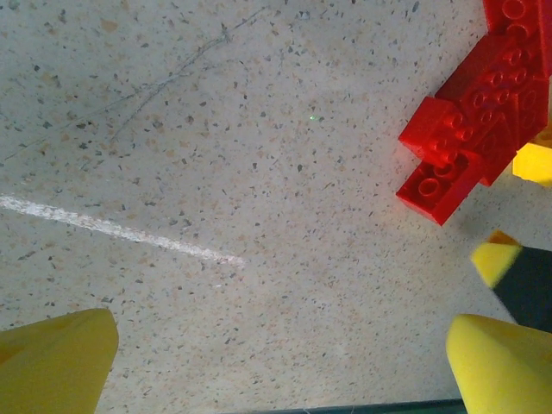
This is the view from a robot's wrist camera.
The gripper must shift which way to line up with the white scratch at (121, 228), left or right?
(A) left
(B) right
A
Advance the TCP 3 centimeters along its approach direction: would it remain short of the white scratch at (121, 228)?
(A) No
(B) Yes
B
